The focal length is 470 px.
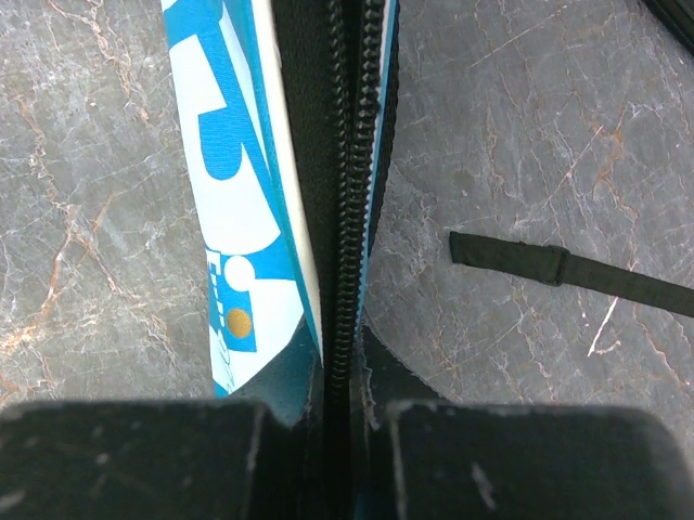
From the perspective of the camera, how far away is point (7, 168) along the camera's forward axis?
21.4cm

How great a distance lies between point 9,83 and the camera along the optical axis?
210 mm

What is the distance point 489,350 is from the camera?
0.932 ft

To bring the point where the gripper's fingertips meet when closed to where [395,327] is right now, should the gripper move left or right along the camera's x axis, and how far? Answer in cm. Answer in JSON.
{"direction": "right", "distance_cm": 3.0}

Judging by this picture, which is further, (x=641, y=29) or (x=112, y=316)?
(x=641, y=29)

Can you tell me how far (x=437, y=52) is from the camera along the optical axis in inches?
9.90

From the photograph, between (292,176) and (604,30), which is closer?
(292,176)

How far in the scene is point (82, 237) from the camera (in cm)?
22.5

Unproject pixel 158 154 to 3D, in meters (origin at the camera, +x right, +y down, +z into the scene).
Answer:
(-0.092, -0.052, 0.228)

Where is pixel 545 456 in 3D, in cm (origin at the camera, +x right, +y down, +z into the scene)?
(1.4, 1.4, 3.2)

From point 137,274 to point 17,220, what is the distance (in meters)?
0.06

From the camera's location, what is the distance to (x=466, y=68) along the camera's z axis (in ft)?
0.84

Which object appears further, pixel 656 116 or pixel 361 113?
pixel 656 116

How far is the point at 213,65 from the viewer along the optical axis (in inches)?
6.33

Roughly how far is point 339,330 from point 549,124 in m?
0.23

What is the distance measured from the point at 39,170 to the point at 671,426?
41.7 cm

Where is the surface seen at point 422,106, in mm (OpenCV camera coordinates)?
(41, -83, 254)

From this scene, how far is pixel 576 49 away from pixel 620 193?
0.09 metres

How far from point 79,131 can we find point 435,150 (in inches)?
7.04

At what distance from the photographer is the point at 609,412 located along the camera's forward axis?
0.03m

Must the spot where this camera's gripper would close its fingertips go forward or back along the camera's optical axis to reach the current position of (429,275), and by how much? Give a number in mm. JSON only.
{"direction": "forward", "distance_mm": 119}

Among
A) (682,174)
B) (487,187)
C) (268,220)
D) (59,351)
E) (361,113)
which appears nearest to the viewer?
(361,113)

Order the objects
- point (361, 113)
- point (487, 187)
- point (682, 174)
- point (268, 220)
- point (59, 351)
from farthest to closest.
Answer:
1. point (682, 174)
2. point (487, 187)
3. point (59, 351)
4. point (268, 220)
5. point (361, 113)

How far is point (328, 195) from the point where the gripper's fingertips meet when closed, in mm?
62

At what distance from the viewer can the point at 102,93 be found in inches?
8.60

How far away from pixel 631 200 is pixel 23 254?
0.34 m

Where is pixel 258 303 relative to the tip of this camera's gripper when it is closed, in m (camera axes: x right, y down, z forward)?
(-0.028, -0.002, 0.013)
